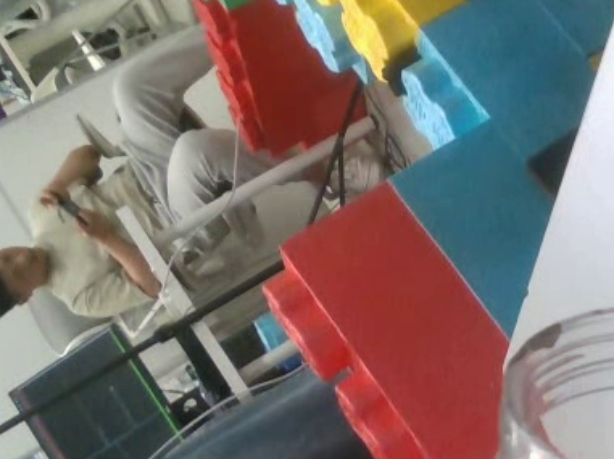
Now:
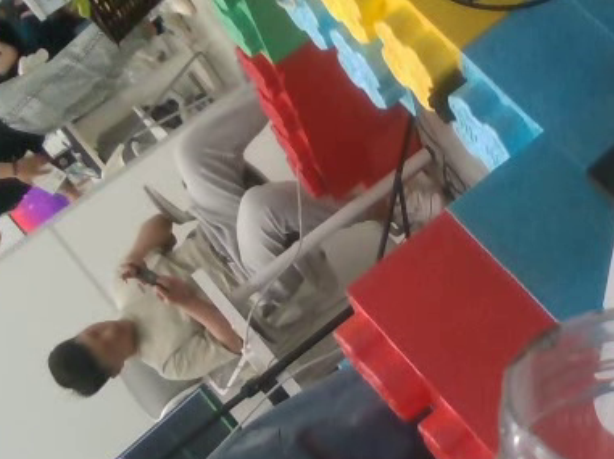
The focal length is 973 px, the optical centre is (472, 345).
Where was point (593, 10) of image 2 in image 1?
[552, 8]
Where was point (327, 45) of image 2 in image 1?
[287, 1]
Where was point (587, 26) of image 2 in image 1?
[544, 23]
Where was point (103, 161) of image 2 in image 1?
[35, 83]
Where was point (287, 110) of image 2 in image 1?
[235, 58]
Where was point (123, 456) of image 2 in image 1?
[21, 388]
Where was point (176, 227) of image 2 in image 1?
[104, 161]
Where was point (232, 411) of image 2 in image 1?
[141, 355]
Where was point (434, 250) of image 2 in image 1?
[371, 219]
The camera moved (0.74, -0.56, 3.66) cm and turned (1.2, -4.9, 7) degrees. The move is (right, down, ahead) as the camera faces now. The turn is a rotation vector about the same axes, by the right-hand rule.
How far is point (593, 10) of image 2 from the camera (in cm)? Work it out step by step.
In image 1: (552, 8)
Lens distortion: small
Corrected for the turn = (552, 8) rotated by (-1.2, 4.9, -7) degrees = (595, 15)
Shift in y = 15 − 10 = 5 px, too small to triangulate
Estimated depth ≈ 115.3 cm
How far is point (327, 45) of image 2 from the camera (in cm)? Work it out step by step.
In image 1: (287, 1)
Lens distortion: small
Corrected for the turn = (287, 1) rotated by (-1.2, 4.9, -7) degrees = (335, 48)
Shift in x = 335 − 327 = 8 px, too small to triangulate
Estimated depth ≈ 146.6 cm
